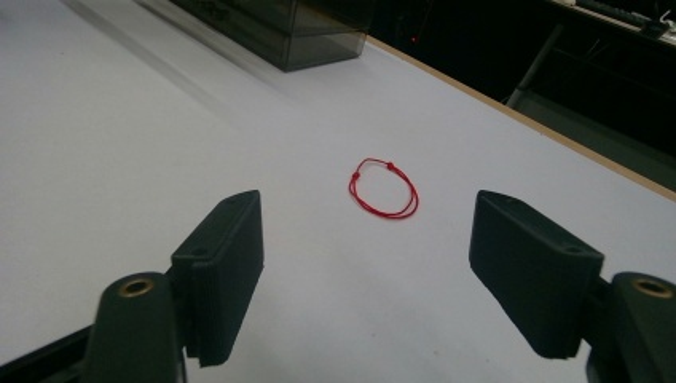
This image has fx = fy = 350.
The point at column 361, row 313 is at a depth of 0.163 m.
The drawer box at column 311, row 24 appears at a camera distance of 0.336 m.
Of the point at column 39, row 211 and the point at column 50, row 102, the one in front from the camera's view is the point at column 39, row 211.
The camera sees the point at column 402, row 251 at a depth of 0.202 m.
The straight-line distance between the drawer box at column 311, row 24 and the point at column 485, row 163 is 0.211 m.
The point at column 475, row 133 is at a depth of 0.355 m.
